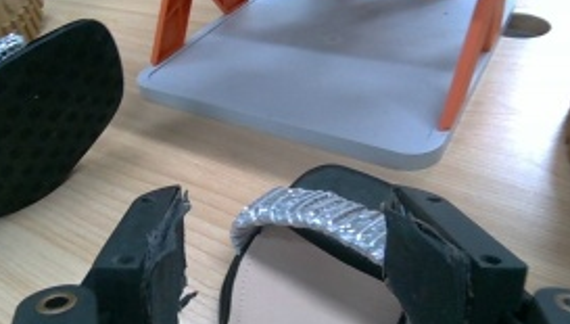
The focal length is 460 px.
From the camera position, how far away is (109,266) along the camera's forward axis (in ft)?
0.221

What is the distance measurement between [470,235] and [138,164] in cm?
25.1

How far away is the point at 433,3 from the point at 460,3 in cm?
2.3

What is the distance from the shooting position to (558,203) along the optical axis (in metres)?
0.247

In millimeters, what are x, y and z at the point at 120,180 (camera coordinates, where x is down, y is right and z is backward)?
(12, -106, -283)

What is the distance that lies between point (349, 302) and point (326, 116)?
0.485 ft

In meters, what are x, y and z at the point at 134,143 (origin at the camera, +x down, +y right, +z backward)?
(-0.013, -0.106, -0.314)

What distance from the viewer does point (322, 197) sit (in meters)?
0.196

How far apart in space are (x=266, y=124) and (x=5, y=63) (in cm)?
15.8

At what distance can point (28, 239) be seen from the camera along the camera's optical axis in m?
0.248

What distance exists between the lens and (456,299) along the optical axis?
0.250 ft

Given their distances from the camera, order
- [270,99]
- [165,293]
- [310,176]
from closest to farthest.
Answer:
[165,293]
[310,176]
[270,99]

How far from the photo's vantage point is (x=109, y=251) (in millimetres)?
72

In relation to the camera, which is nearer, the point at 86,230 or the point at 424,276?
the point at 424,276

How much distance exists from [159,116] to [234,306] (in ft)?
0.632

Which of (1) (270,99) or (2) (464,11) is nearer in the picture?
(1) (270,99)

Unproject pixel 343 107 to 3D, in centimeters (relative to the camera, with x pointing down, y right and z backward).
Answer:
(-3.6, 3.8, -31.3)

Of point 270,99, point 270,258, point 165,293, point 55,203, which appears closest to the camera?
point 165,293

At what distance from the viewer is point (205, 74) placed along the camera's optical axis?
364mm

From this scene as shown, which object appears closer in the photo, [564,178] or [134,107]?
[564,178]

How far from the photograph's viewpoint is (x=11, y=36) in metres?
0.225

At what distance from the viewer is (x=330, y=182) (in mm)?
237

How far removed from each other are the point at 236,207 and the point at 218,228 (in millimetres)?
18
